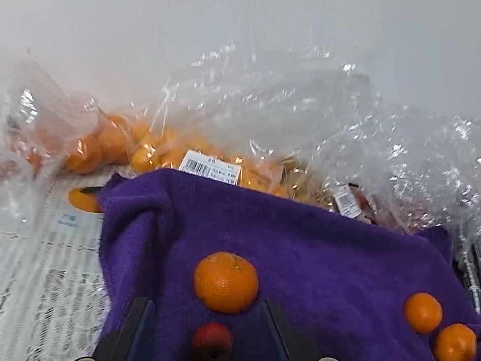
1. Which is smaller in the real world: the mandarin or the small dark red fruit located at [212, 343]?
The small dark red fruit.
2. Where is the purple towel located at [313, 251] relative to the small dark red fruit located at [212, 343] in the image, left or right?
Right.
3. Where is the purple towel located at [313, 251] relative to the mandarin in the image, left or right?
Right.
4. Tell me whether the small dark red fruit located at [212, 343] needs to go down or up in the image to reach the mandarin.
Up.
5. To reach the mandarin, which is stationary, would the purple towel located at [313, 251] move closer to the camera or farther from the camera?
Closer.
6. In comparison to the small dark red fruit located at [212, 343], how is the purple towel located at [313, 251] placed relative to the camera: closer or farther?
Farther.
